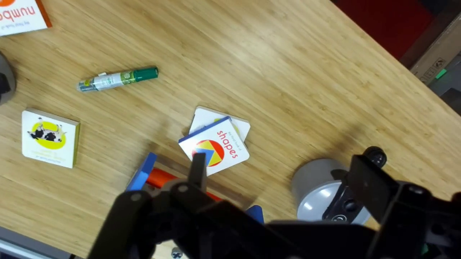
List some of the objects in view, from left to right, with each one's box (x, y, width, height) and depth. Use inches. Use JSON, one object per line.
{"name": "white cow book", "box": [22, 108, 58, 60], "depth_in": 19.1}
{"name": "green marker", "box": [76, 67, 82, 25], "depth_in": 16.7}
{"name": "white cow book", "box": [178, 116, 72, 60], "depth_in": 18.8}
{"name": "white cow book", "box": [189, 106, 61, 35], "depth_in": 18.3}
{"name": "cardboard box", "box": [410, 14, 51, 71], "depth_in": 48.9}

